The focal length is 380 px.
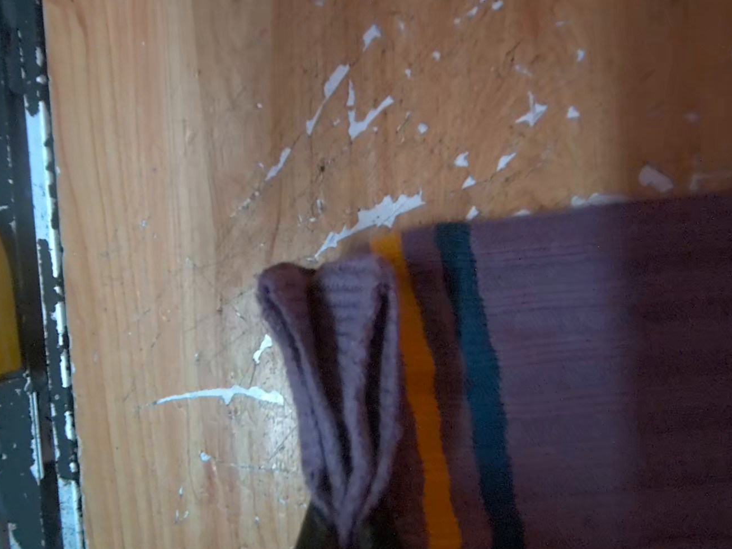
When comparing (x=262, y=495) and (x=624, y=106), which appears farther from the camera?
(x=262, y=495)

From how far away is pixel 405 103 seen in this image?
117mm

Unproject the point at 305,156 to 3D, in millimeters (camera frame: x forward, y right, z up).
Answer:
(123, -20, 36)

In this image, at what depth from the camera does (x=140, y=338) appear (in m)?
0.14

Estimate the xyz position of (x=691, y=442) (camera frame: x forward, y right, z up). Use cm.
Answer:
(10.3, 8.5, -4.1)

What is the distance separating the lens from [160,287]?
0.13 m

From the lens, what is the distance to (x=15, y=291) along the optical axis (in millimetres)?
149

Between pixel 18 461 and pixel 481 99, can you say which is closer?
pixel 481 99

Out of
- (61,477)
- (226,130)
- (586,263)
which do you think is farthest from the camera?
(61,477)

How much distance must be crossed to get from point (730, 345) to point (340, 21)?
13.8cm

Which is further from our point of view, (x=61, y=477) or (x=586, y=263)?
(x=61, y=477)

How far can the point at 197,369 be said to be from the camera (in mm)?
132

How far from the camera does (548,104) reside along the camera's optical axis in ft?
0.36

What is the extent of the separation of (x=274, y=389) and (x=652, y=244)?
0.387 ft

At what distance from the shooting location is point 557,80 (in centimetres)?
11.0

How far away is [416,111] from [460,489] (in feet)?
0.35

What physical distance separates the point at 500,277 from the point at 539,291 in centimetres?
1.1

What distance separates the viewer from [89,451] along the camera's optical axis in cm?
14.2

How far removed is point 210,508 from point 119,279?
0.282ft

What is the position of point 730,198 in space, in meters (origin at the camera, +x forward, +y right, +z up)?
(0.101, 0.093, 0.018)

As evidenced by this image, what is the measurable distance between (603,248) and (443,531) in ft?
0.28

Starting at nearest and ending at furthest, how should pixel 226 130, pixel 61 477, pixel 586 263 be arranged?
pixel 586 263, pixel 226 130, pixel 61 477

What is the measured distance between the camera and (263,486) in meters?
0.13
